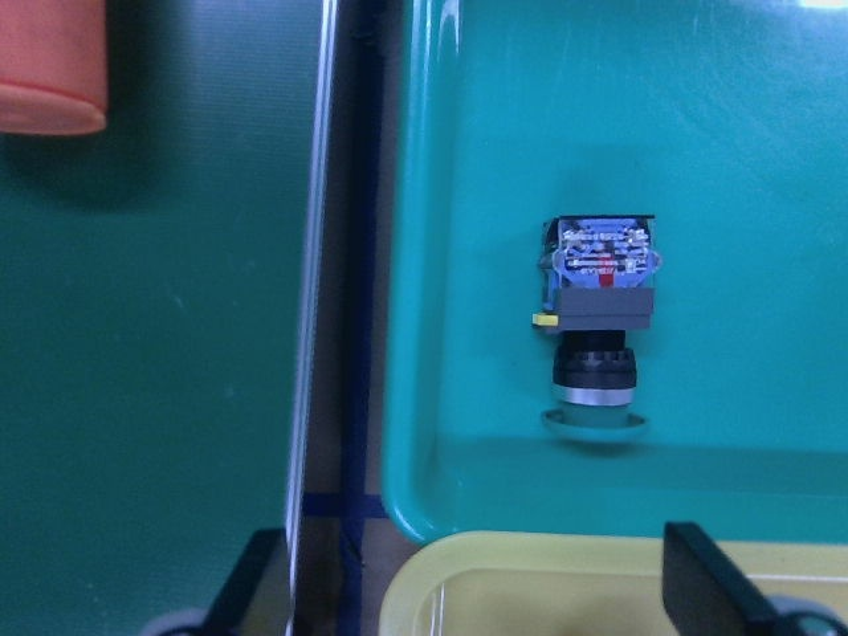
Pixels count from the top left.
[request] Sideways adjustment for the orange cylinder?
[reply] left 4.1 inches
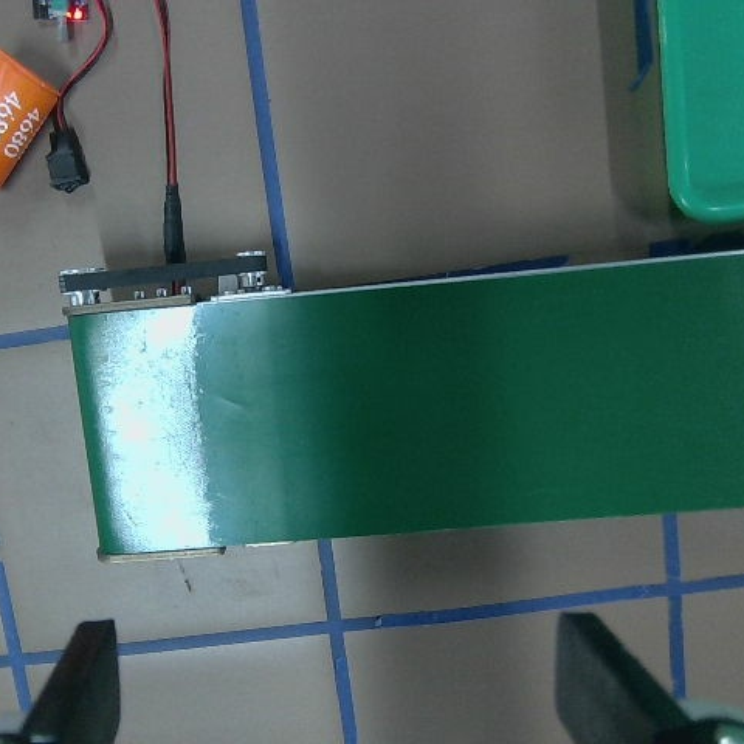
[request] Sideways adjustment for the orange cylinder?
[reply] left 7.1 inches
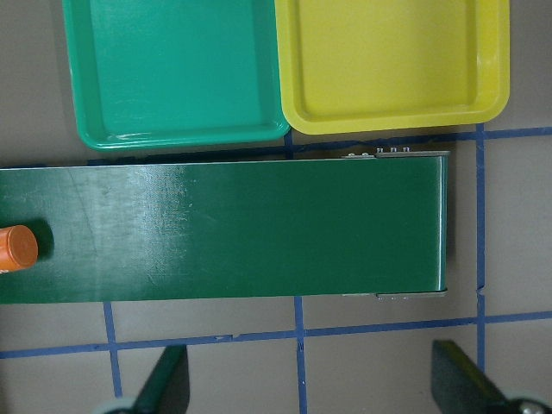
[request] Sideways adjustment for the orange cylinder?
[reply] left 11.1 inches
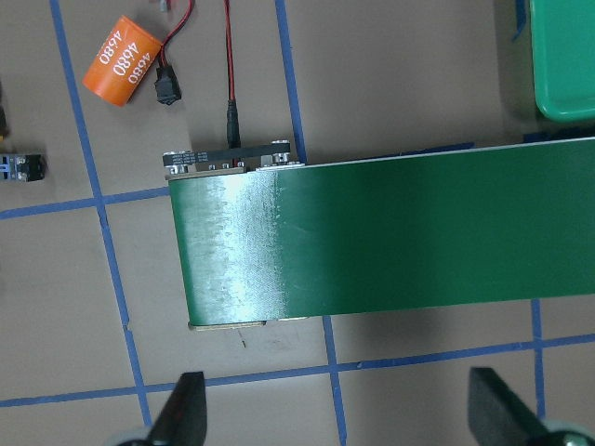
[request] Sideways adjustment for the orange cylinder?
[reply] left 7.2 inches
